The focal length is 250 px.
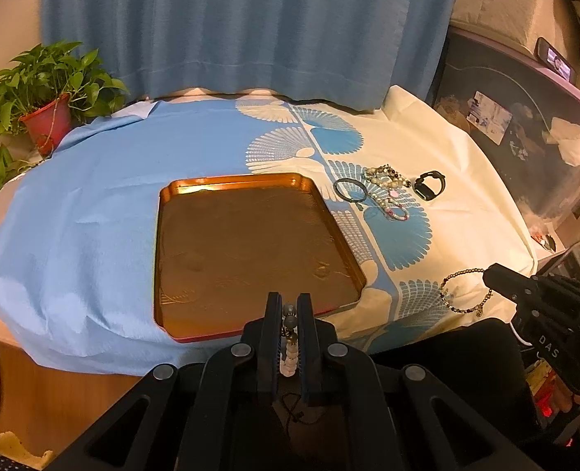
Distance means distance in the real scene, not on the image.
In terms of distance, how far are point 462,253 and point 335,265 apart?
0.269m

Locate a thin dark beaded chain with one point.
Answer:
(462, 291)

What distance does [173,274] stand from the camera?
0.291m

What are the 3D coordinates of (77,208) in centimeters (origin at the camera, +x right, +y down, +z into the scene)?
(-36.7, -4.6, 32.2)

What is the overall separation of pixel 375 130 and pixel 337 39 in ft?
0.987

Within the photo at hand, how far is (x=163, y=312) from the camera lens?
25.8cm

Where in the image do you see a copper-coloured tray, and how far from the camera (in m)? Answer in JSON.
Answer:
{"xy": [247, 244], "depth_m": 0.340}

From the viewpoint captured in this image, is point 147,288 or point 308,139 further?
point 308,139

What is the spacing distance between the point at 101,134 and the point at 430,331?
0.892m

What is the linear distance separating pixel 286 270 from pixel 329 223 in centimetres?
10.5

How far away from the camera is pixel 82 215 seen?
0.317 metres

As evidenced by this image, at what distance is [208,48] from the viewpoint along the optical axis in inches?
21.93

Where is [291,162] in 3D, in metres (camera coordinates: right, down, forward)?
(0.004, -0.144, 0.485)

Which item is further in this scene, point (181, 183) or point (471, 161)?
point (471, 161)

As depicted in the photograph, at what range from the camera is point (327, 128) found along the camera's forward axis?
62.4cm

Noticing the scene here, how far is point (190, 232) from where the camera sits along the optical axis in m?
0.337

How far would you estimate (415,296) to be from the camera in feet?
1.064

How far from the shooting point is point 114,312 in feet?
0.787

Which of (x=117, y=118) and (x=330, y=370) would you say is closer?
(x=330, y=370)

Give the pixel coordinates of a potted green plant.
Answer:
(45, 92)
